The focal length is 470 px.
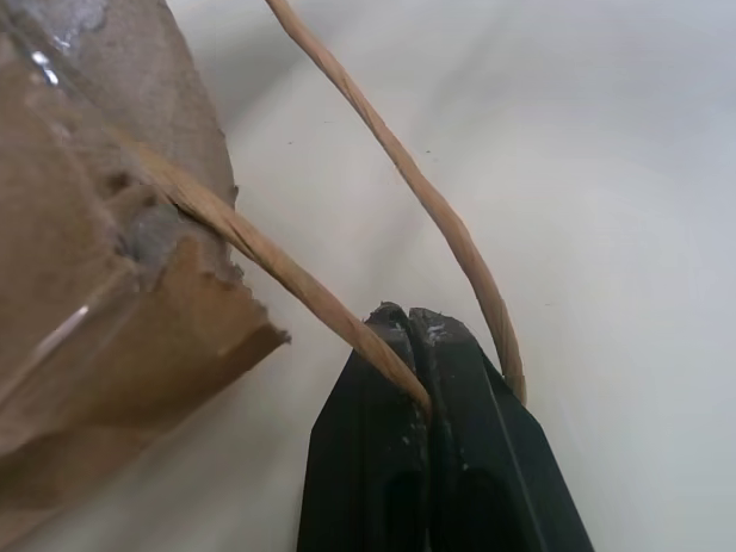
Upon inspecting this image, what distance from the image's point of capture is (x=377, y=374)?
7.1 centimetres

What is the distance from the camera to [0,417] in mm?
64

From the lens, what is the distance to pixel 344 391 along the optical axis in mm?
69

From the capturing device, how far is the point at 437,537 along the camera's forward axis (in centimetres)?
6.0

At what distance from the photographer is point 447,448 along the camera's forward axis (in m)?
0.060

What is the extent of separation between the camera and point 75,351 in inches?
2.62

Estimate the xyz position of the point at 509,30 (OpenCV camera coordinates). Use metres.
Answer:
(0.057, -0.100, 0.190)

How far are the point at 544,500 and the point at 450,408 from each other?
0.016 meters

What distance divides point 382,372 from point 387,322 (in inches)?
0.45

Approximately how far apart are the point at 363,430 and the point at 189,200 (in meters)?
0.038

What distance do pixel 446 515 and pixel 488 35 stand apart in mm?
186

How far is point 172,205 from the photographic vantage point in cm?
6.3

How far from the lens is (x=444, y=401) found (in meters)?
0.064

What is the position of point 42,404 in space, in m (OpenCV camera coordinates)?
(-0.047, 0.019, 0.067)

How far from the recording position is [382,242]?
0.375 feet

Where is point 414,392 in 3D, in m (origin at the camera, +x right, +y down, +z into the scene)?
(0.006, 0.016, 0.065)
